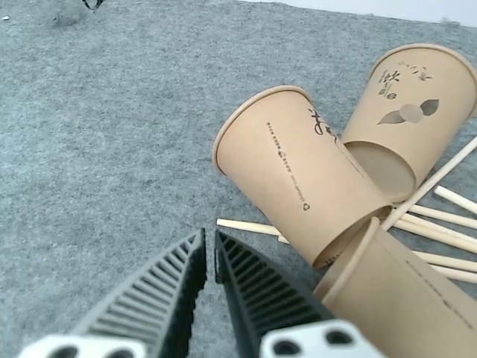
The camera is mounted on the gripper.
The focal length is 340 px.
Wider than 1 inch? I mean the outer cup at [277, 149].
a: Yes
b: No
a
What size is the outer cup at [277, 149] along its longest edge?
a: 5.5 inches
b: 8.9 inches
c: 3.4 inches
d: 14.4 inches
c
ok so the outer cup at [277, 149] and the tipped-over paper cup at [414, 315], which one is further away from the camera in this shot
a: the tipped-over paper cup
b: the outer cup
b
